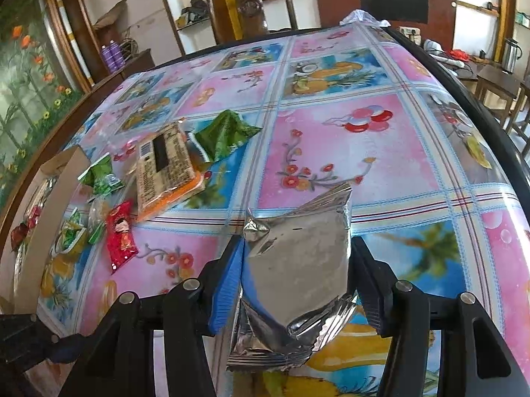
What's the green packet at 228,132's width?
5 centimeters
